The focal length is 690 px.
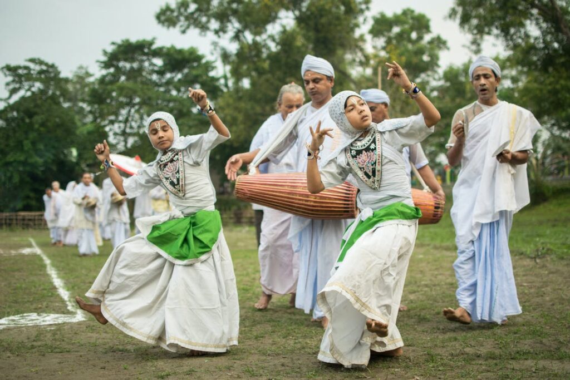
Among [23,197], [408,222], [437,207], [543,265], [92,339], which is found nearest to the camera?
[408,222]

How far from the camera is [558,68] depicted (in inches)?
720

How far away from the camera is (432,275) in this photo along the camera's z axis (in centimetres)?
997

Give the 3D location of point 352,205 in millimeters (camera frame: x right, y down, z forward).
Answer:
(619, 139, 6406)

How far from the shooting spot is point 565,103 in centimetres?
1928

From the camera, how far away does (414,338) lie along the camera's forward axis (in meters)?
5.68

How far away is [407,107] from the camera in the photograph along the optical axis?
2755 cm

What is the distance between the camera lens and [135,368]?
4.84 meters

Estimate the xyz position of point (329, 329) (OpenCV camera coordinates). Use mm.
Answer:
(298, 936, 4668)

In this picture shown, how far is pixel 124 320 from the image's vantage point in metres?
5.43

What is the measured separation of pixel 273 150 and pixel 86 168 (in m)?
36.4

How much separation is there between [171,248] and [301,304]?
6.03 ft

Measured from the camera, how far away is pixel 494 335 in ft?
18.8

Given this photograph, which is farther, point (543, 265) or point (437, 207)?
point (543, 265)

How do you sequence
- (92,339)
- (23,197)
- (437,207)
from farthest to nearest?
(23,197)
(437,207)
(92,339)

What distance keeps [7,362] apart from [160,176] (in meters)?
1.84

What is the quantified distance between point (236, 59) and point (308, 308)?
2531 centimetres

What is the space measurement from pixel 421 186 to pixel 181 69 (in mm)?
35121

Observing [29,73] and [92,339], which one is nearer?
[92,339]

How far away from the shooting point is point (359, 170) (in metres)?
4.96

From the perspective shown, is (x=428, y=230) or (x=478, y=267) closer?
(x=478, y=267)

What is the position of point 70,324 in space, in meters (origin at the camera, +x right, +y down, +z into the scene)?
(-2.09, 1.31, 6.76)

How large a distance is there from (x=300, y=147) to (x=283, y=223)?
105 centimetres
